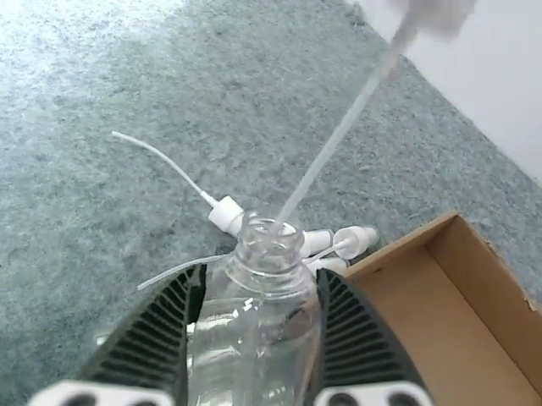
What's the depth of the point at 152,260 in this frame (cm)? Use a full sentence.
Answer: The depth of the point at 152,260 is 27.1 centimetres.
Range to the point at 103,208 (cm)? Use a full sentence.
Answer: In camera coordinates, the point at 103,208 has a depth of 28.5 centimetres.
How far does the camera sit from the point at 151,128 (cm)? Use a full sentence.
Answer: From the lens, the point at 151,128 is about 34.0 centimetres away.
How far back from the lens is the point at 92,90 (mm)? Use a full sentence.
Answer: From the viewpoint of this photo, the point at 92,90 is 344 millimetres away.
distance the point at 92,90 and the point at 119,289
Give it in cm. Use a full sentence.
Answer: The vector from the point at 92,90 to the point at 119,289 has a length of 19.2 centimetres.
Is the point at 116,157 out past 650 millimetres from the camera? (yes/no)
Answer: no
